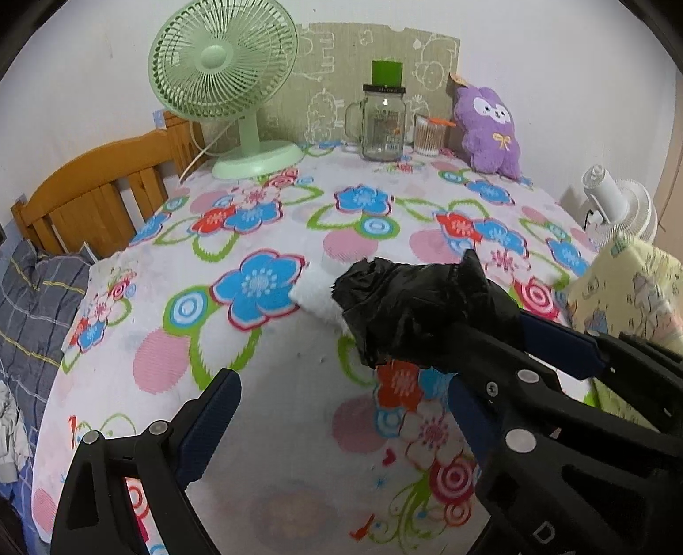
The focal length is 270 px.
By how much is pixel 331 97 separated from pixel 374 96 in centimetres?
15.2

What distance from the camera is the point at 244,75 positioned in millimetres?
268

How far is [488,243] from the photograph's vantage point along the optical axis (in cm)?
26.9

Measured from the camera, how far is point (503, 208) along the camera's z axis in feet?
1.108

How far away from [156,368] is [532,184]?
2.144 ft

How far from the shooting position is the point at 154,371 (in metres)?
0.159

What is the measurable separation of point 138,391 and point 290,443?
0.401 feet

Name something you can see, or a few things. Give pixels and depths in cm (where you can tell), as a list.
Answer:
- wooden headboard [96,195]
- green cap [387,74]: 34.4 cm
- purple plush toy [490,129]: 40.6 cm
- green desk fan [225,76]: 25.8 cm

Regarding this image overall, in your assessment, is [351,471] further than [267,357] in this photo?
No

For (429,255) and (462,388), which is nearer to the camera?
(462,388)

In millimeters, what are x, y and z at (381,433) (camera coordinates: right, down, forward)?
(23, 88, 135)

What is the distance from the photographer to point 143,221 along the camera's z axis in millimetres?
597

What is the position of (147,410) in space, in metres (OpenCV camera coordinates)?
(-0.136, 0.089, 0.136)

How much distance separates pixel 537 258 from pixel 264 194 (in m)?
0.356

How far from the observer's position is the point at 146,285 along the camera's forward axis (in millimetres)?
225

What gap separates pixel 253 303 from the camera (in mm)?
208

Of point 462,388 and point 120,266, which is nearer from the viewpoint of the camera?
point 462,388

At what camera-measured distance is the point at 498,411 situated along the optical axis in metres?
0.062
